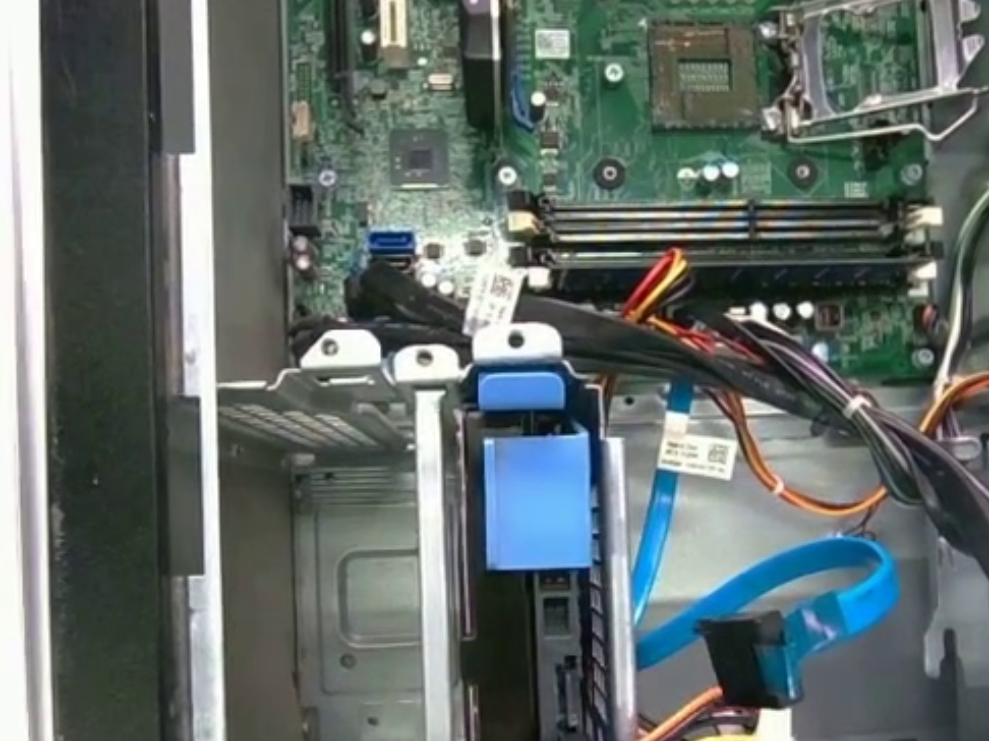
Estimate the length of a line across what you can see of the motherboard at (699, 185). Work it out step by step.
Real span ≈ 24.0 cm
Opposite edges: (289, 185), (926, 185)
Span in the image = 926 - 289 = 637 px
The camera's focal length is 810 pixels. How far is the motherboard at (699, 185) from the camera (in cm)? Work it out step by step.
Distance = focal length * real span / span in the image = 810 * 24.0 / 637 = 30.5 cm
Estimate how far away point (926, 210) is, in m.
0.29
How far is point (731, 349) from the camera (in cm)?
24.9
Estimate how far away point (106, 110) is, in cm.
13.9
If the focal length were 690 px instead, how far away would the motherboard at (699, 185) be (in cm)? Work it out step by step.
Distance = focal length * real span / span in the image = 690 * 24.0 / 637 = 26.0 cm
